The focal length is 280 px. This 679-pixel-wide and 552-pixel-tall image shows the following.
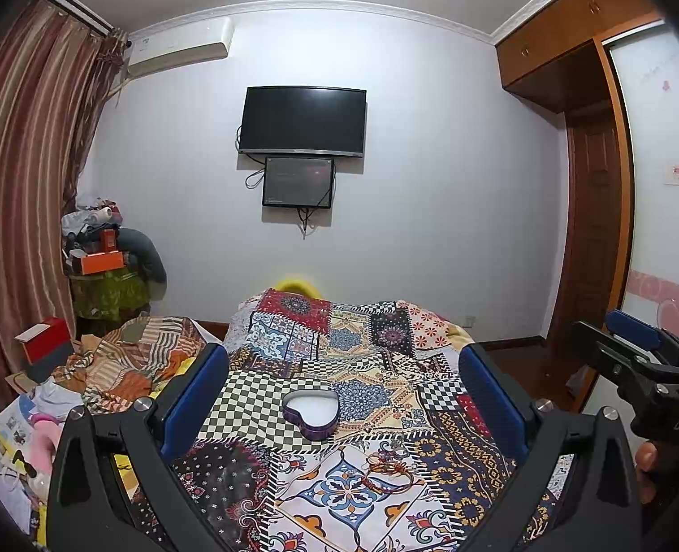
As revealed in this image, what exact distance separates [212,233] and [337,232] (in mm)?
784

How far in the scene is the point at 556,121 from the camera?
1532mm

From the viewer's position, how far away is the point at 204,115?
1393mm

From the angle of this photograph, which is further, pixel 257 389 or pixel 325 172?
pixel 325 172

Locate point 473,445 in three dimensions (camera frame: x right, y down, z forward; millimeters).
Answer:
(211, 271, 340)

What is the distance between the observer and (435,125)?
1511mm

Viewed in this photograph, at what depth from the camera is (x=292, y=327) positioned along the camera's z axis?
0.819 metres

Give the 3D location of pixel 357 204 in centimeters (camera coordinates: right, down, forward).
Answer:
(10.6, -42.6, 159.9)

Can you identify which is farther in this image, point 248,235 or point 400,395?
point 248,235

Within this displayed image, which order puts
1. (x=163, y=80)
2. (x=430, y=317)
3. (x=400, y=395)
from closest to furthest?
(x=400, y=395) → (x=430, y=317) → (x=163, y=80)

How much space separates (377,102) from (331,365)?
1.541 m

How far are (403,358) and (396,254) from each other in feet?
3.454

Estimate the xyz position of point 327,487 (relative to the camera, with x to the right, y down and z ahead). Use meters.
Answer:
(-0.016, 0.254, 0.259)

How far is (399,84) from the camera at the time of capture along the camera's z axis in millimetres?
1436

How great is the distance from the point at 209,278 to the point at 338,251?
0.843 metres

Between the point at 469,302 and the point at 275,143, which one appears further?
the point at 469,302

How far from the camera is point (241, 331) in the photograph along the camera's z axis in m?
0.758

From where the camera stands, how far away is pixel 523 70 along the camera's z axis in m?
1.152

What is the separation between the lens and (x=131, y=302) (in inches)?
52.96

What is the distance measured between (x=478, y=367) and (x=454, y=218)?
1.759 m

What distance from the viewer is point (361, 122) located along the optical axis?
1421 mm

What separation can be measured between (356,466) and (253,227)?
1.496 metres

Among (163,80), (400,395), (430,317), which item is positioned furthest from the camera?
(163,80)
